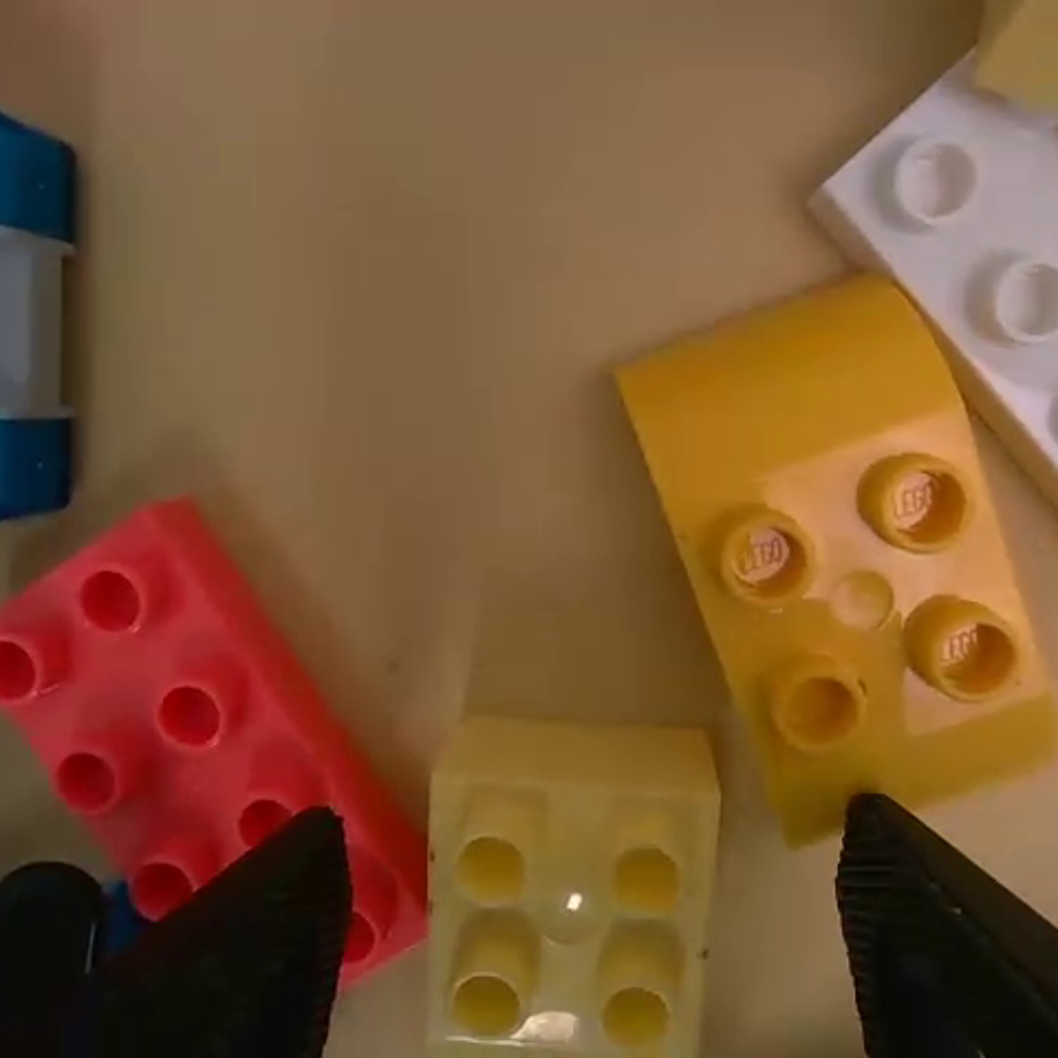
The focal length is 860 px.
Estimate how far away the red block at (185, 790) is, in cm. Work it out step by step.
True size ≈ 3.2 cm
Endpoints: (104, 846), (318, 699)
Size in pixels = √((318 - 104)² + (846 - 699)²) = 260 px
Depth = focal length · true size / size in pixels = 860 · 3.2 / 260 = 10.6 cm
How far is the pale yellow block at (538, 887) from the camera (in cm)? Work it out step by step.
True size ≈ 3.2 cm
Endpoints: (427, 886), (710, 889)
Size in pixels = √((710 - 427)² + (889 - 886)²) = 283 px
Depth = focal length · true size / size in pixels = 860 · 3.2 / 283 = 9.7 cm
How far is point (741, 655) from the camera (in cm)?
9.4
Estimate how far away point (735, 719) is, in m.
0.114
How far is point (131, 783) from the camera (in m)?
0.106
